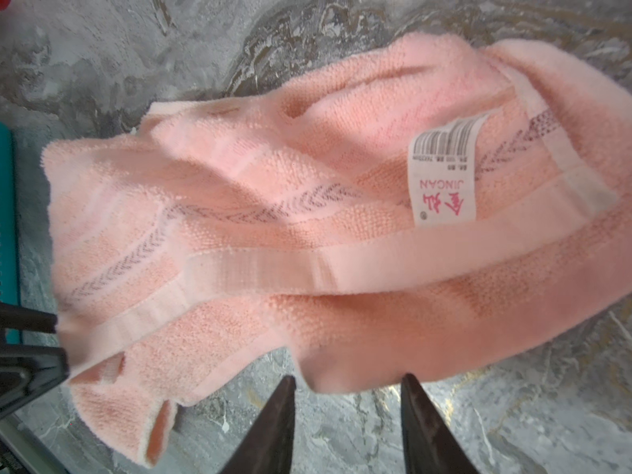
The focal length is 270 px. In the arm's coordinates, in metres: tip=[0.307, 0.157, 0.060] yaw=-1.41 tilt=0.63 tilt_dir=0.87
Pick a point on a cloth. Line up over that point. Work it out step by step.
Cloth: pixel (238, 241)
Spot straight below the gripper: (386, 341)
Offset right in the picture ≈ -0.052 m
Offset up in the picture ≈ 0.049 m
Picture right, in the arm's axes = (cos(yaw), sin(yaw)) = (cos(-1.41), sin(-1.41)) = (0.160, -0.987)
Picture up, in the arm's axes = (-sin(yaw), cos(yaw)) = (0.987, 0.160)
Move = offset right * picture right + offset up * picture up = -0.052 * (0.160, -0.987) + 0.049 * (0.987, 0.160) = (0.040, 0.059) m
Target = tip + move = (0.307, 0.157) + (0.040, 0.059) = (0.347, 0.216) m
Length of the move = sqrt(0.040^2 + 0.059^2) = 0.071 m
Lined up already (within 0.02 m)? 0.071 >= 0.02, so no
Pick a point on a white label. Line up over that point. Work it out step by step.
White label: pixel (441, 151)
Spot straight below the gripper: (386, 341)
Offset right in the picture ≈ 0.029 m
Offset up in the picture ≈ 0.081 m
Picture right, in the arm's axes = (cos(yaw), sin(yaw)) = (cos(-1.41), sin(-1.41)) = (0.160, -0.987)
Picture up, in the arm's axes = (-sin(yaw), cos(yaw)) = (0.987, 0.160)
Move = offset right * picture right + offset up * picture up = 0.029 * (0.160, -0.987) + 0.081 * (0.987, 0.160) = (0.085, -0.016) m
Target = tip + move = (0.307, 0.157) + (0.085, -0.016) = (0.392, 0.141) m
Length of the move = sqrt(0.085^2 + (-0.016)^2) = 0.086 m
Lined up already (within 0.02 m)? 0.086 >= 0.02, so no
